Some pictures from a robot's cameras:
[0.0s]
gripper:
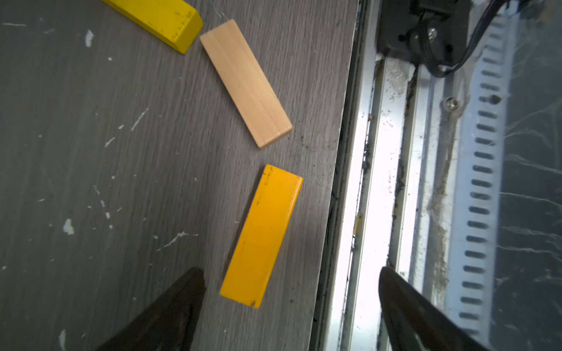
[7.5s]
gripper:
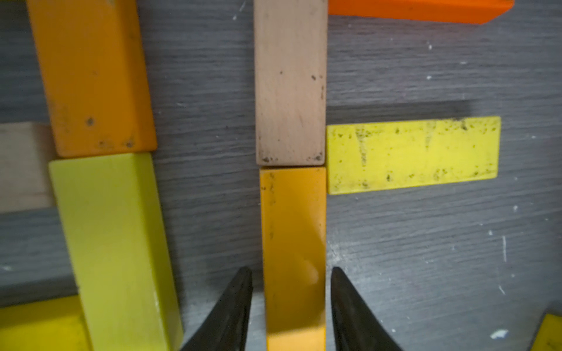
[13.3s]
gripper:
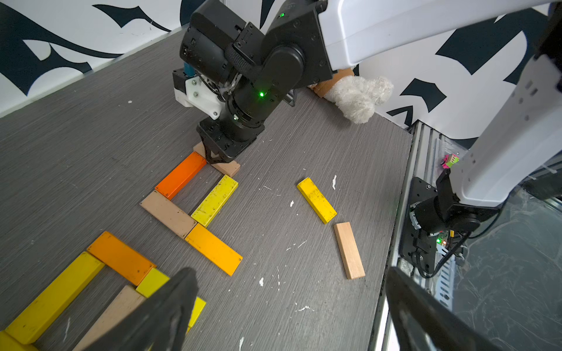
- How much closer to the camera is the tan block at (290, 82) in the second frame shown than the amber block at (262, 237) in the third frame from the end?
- 6.0 centimetres.
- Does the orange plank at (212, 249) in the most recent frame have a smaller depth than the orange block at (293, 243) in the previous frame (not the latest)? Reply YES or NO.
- NO.
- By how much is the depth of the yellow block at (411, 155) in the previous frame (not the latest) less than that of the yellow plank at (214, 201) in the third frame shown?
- 25.0 centimetres.
